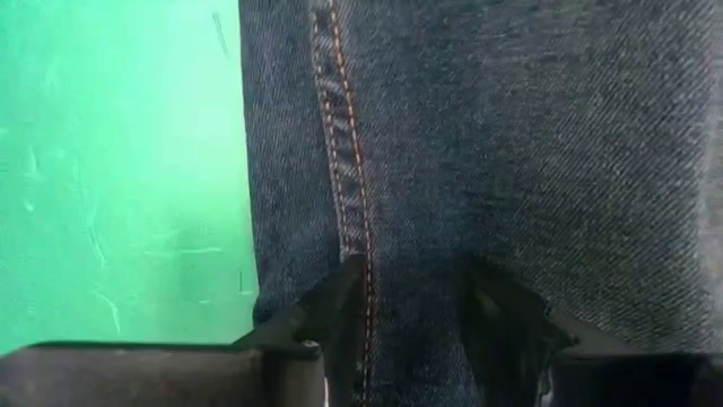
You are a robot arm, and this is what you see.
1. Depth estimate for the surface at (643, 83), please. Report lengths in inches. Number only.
3.3
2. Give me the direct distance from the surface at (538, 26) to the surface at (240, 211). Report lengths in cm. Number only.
9.5
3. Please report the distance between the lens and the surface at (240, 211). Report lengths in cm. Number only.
11.1
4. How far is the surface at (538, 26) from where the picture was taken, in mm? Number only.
88
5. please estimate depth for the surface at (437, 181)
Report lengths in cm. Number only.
9.8
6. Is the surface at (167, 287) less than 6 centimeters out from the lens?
Nope.
